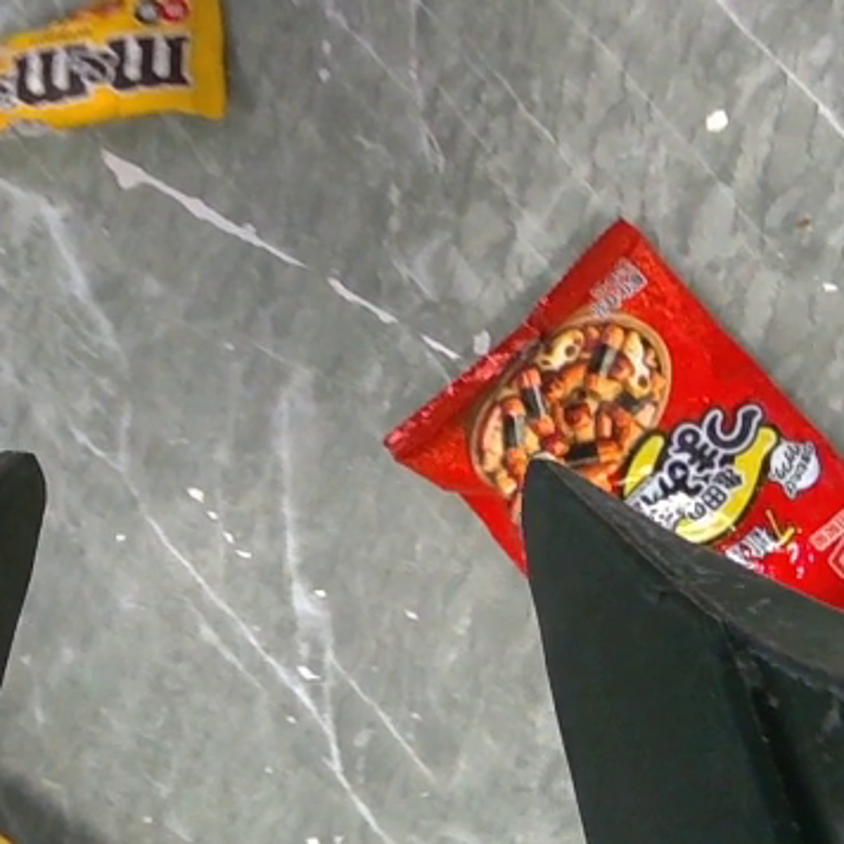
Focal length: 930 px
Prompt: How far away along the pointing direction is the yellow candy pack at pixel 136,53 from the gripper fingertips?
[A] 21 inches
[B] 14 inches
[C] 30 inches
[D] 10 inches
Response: D

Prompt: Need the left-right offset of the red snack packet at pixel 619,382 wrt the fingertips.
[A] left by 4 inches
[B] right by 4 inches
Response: B

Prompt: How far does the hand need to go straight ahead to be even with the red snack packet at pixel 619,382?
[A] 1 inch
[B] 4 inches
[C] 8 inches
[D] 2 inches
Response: B

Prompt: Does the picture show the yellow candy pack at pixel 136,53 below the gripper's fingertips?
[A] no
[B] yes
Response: A

